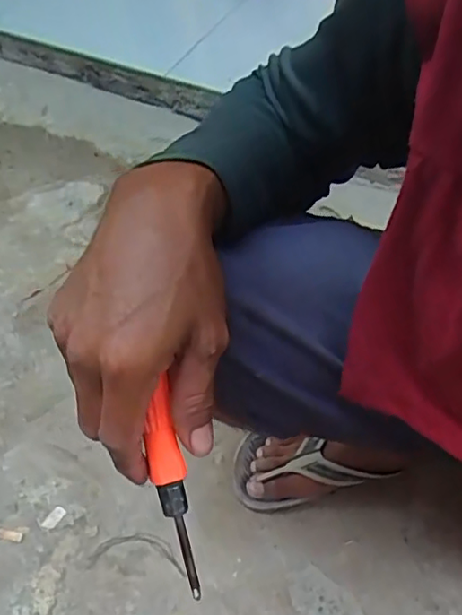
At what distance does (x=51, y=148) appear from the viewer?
1050 mm

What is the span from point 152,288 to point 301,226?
160mm

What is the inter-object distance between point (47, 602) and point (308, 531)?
0.288m

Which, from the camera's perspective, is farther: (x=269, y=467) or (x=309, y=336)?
(x=269, y=467)

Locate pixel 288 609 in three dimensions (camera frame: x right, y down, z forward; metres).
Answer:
(0.061, 0.319, 0.595)

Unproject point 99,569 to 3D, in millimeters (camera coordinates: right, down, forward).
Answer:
(-143, 285, 623)

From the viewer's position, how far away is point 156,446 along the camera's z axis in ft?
1.034

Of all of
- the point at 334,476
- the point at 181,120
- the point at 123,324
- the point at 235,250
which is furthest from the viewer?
the point at 181,120

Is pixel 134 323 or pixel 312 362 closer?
pixel 134 323

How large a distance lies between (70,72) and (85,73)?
45 millimetres

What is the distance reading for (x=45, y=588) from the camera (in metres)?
0.612

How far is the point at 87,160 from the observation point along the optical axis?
100.5cm

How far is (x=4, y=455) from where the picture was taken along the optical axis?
0.708 meters

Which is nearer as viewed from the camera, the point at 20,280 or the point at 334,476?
the point at 334,476

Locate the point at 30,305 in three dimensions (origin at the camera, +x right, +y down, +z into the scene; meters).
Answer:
(-0.276, -0.001, 0.828)

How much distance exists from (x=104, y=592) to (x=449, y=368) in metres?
0.463

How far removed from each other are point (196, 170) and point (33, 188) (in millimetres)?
742

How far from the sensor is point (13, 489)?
2.243ft

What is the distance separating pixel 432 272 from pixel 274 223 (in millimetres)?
113

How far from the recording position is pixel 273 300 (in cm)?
36.2

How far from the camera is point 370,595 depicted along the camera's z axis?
600mm

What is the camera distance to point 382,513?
2.138ft

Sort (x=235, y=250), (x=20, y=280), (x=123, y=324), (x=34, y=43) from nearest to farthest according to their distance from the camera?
1. (x=123, y=324)
2. (x=235, y=250)
3. (x=20, y=280)
4. (x=34, y=43)
